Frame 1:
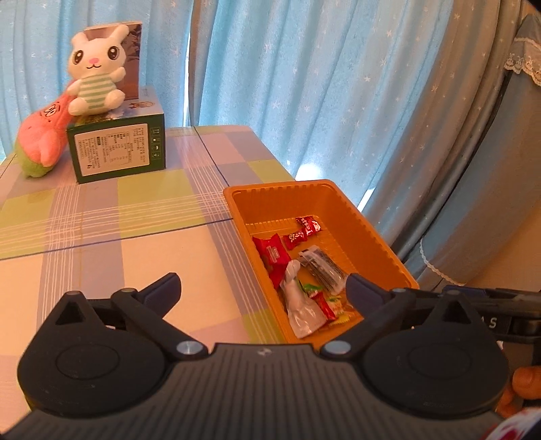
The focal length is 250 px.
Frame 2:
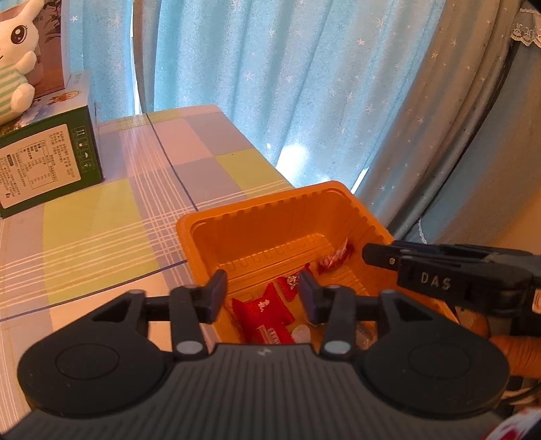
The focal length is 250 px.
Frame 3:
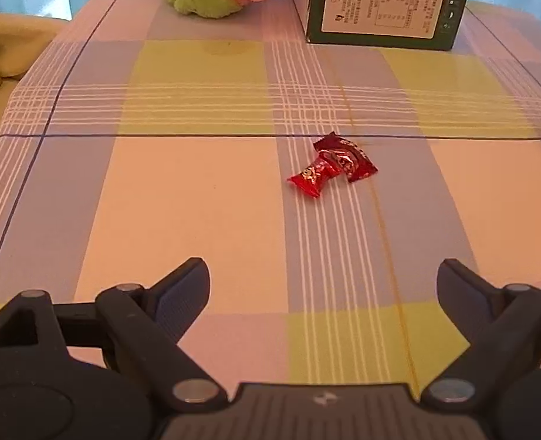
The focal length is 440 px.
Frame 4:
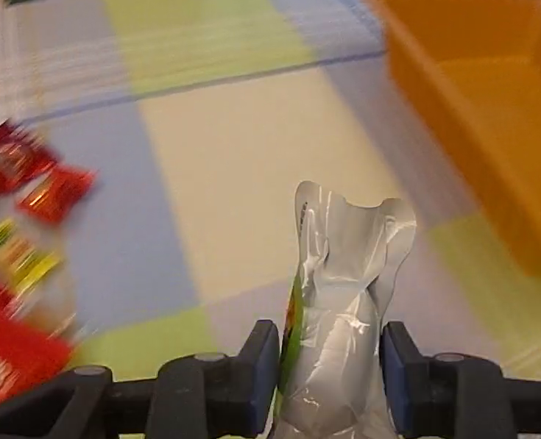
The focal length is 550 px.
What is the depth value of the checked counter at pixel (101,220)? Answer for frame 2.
about 28.3 cm
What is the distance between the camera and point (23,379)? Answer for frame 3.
about 6.3 cm
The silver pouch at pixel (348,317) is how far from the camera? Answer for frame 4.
about 15.0 cm
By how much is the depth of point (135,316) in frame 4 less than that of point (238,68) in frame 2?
27.9 cm
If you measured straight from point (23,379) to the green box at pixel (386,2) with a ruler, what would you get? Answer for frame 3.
about 52.9 cm
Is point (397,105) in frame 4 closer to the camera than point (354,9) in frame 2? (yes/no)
yes
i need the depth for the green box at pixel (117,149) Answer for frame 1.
about 42.7 cm
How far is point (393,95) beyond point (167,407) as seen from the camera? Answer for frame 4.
about 33.2 cm
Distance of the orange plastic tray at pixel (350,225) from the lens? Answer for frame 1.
about 41.6 cm
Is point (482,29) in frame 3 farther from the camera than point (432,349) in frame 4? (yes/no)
yes
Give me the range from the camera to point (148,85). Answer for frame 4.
about 39.7 cm
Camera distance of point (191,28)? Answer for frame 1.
about 52.4 cm
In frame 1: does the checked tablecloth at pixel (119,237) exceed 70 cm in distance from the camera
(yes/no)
no
